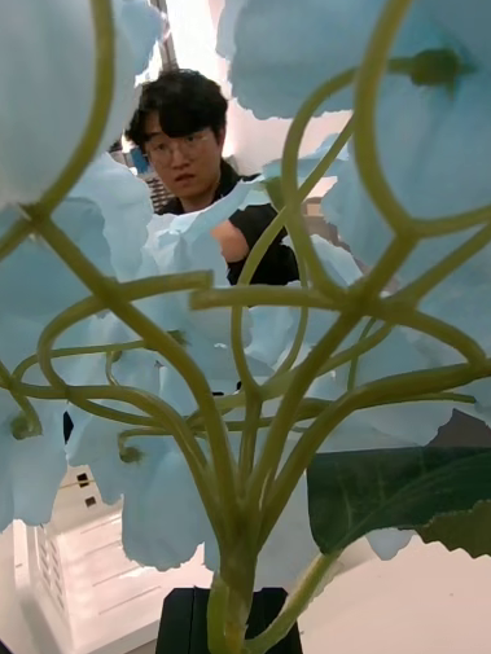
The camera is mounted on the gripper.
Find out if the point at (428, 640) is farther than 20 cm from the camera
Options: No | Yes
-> Yes
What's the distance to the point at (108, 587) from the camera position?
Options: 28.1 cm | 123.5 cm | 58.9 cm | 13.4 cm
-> 58.9 cm
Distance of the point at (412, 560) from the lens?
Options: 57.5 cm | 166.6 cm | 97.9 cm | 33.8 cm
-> 57.5 cm
